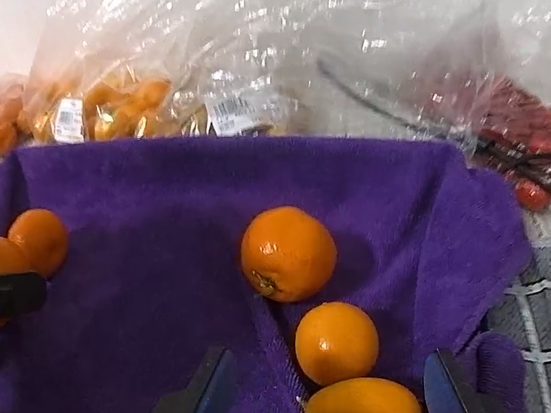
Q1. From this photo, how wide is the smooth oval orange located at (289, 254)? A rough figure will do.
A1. 0.04 m.

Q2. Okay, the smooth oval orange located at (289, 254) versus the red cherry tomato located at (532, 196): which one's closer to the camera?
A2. The smooth oval orange.

